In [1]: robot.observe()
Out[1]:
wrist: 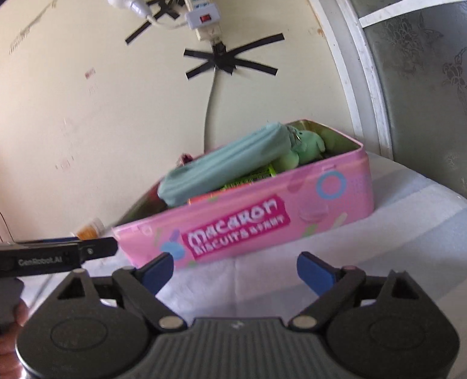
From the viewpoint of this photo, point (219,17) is 35.1 cm away.
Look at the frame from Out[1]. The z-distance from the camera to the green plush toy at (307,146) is 35.0 cm.
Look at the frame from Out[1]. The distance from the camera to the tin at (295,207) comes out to 20.3 cm.
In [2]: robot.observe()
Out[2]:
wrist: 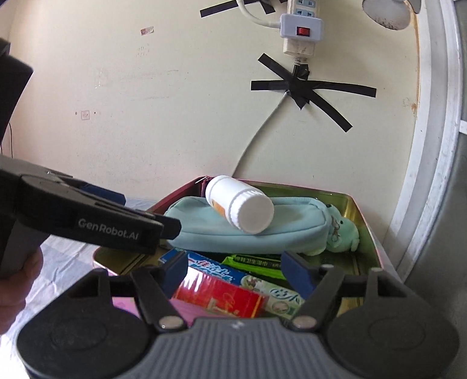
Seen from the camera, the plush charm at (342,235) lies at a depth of 28.1 cm.
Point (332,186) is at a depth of 41.6 cm.
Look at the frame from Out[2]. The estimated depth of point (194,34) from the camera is 35.7 cm.
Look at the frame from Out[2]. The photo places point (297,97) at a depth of 36.6 cm.
